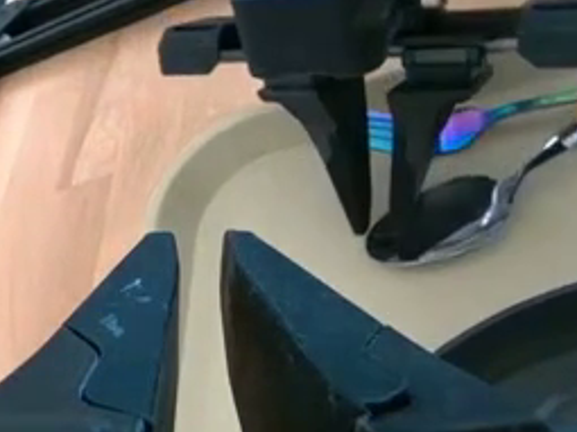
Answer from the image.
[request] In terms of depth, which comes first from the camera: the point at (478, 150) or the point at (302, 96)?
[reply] The point at (302, 96).
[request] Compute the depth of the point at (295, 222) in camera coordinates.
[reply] Roughly 0.377 m.
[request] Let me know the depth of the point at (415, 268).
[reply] Roughly 0.338 m.
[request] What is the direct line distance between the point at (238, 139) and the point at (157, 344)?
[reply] Roughly 0.336 m.
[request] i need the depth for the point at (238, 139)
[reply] Roughly 0.402 m.
